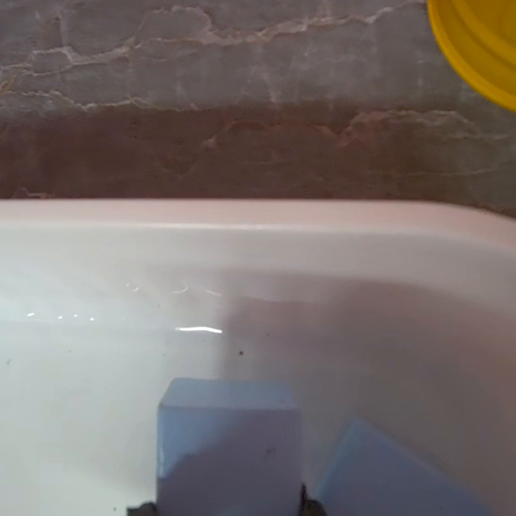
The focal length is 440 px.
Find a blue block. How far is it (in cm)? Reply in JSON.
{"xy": [231, 435], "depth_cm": 9.3}
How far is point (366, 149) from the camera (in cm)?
14.7
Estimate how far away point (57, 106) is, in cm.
17.7
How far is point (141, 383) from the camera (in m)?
0.143
